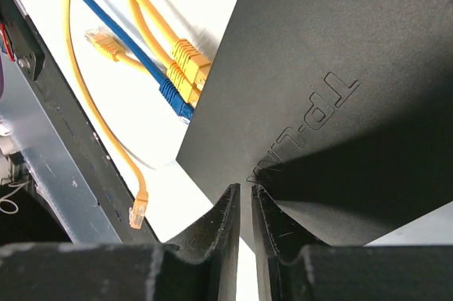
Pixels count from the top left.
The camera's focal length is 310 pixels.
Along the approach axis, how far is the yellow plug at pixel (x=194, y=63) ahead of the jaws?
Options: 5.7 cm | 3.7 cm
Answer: 5.7 cm
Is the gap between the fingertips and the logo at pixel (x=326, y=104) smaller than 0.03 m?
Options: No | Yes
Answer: No
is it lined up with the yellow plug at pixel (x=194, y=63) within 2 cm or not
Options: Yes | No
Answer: No
